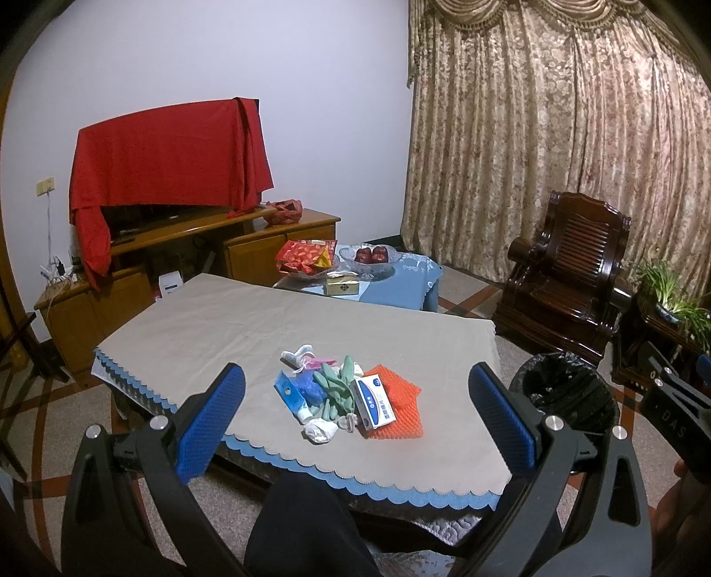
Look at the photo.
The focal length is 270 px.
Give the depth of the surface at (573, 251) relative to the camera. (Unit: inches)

Roughly 60.5in.

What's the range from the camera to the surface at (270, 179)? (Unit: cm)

154.2cm or so.

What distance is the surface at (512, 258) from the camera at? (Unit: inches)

Approximately 56.9in.

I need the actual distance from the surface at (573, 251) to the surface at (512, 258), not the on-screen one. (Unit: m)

Straight line: 0.681m.

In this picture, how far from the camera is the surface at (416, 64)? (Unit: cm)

Roughly 216.9cm.

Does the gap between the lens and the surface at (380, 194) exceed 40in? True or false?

true

